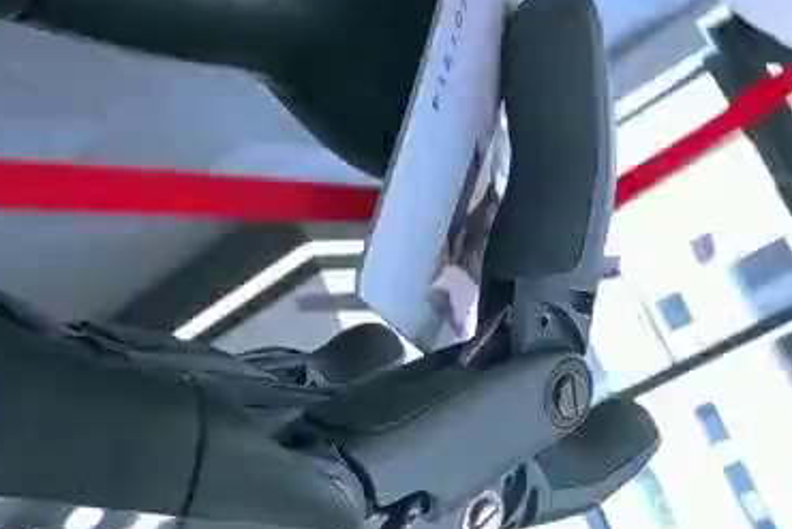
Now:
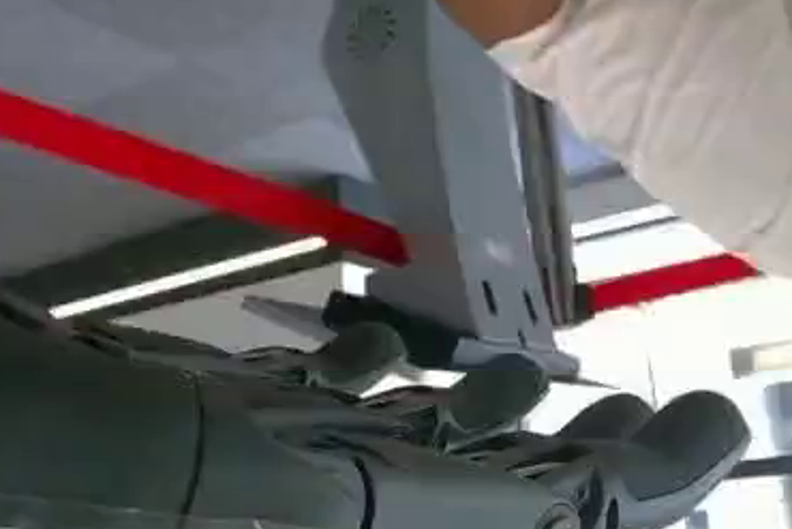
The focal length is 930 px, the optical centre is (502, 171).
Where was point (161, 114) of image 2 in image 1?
hidden
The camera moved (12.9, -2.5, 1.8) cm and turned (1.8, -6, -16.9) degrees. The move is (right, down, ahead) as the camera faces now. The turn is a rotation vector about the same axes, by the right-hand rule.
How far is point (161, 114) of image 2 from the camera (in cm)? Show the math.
In image 1: hidden, so can't triangulate
Depth ~ 312.6 cm
